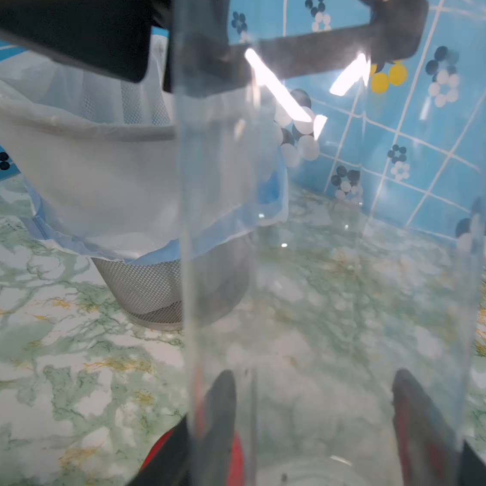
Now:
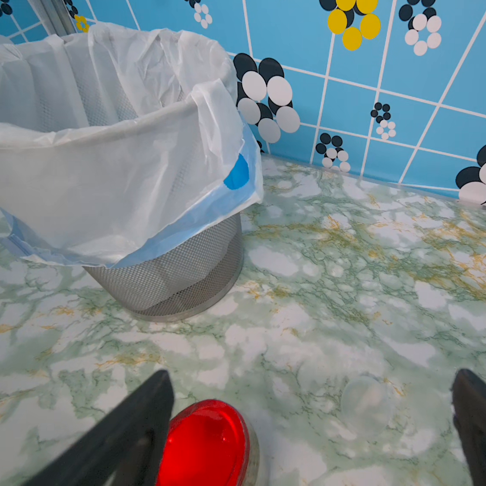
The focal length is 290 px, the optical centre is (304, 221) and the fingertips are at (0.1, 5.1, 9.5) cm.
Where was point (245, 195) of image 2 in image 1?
[272, 212]
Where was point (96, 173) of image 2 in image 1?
[134, 168]
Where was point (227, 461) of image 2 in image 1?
out of view
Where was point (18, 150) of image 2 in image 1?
[67, 135]
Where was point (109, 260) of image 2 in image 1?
[126, 256]
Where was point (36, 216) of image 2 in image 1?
[65, 201]
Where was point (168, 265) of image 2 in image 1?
[178, 271]
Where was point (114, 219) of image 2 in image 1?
[141, 216]
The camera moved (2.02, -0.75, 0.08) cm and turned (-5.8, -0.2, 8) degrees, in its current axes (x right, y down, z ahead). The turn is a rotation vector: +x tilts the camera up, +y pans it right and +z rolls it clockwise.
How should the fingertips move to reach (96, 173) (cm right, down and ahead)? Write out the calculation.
In image 1: (134, 168)
Lens distortion: small
Without the rotation = (134, 168) rotated by (5.8, 0.2, -8) degrees = (124, 162)
Disparity in x = 124 − 96 = 28 px
Pixels from centre = 124 − 304 = -180 px
Depth = (focal length × move right − pixels from centre × move ahead) ÷ disparity = (290 × 2.02 − (-180) × 0.08) ÷ 28 = (585.8 − (-14.4)) ÷ 28 = 600.2 ÷ 28 = 21.4 cm
Right of the camera ≈ -15.5 cm
Down from the camera ≈ -3.3 cm
From the fingertips = (right, down, depth) − fingertips = (-15.5, -3.3, 21.4) − (0.1, 5.1, 9.5) = (-15.6, -8.4, 11.9) cm
Is that point where the fingertips would close? no
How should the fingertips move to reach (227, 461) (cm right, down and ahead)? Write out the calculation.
In image 1: out of view, so can't triangulate
Depth by eye ≈ 18.9 cm
Right of the camera ≈ -5.1 cm
Down from the camera ≈ 14.7 cm
From the fingertips = (right, down, depth) − fingertips = (-5.1, 14.7, 18.9) − (0.1, 5.1, 9.5) = (-5.2, 9.6, 9.4) cm
Is that point where the fingertips would close? no
